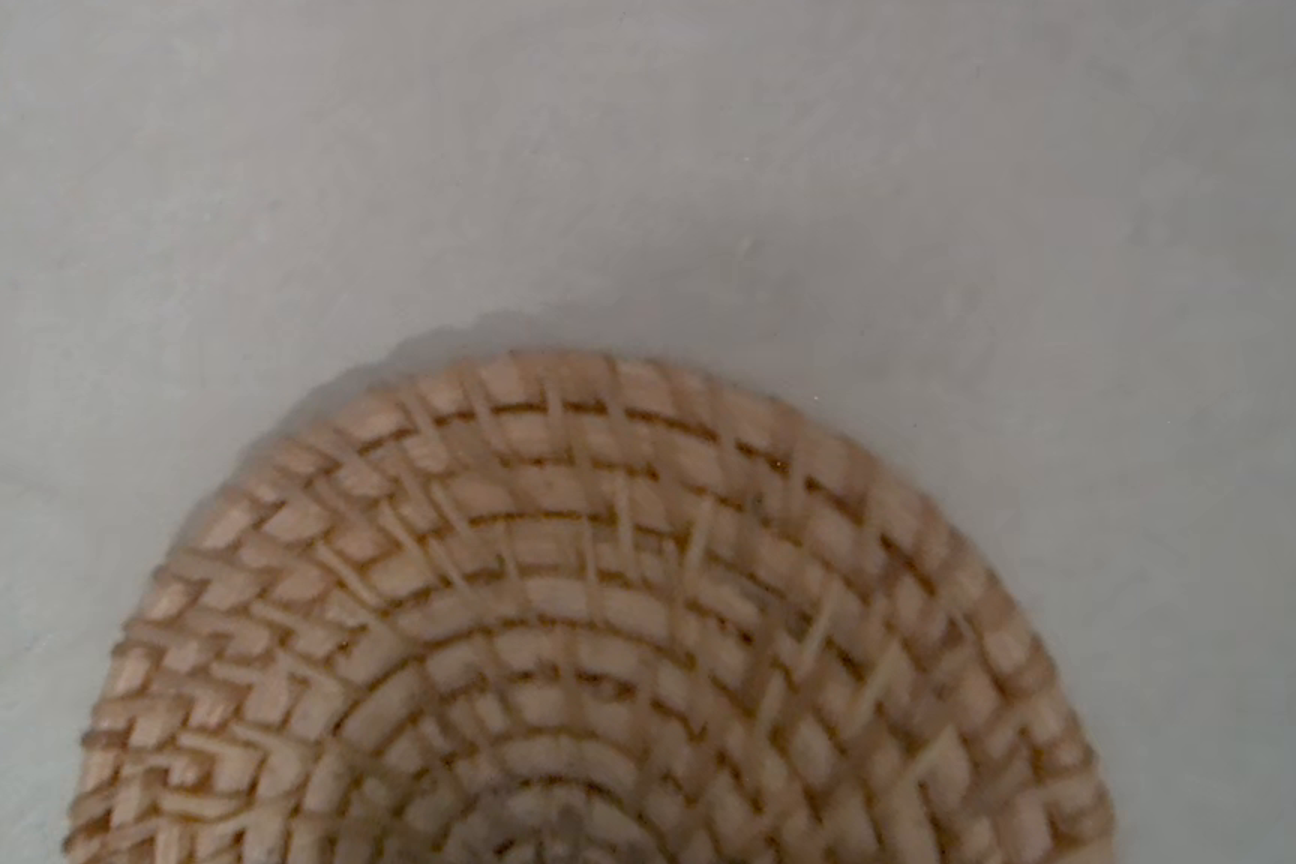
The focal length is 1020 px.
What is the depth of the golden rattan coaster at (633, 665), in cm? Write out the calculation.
True span ≈ 10.5 cm
Edges: (69, 813), (1113, 813)
Span in pixels = 1113 − 69 = 1044 px
Distance from the camera = focal length × true span ÷ span in pixels = 1020 × 10.5 ÷ 1044 = 10.3 cm
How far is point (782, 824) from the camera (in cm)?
9.5
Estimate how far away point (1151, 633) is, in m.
0.10
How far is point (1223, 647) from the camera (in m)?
0.10
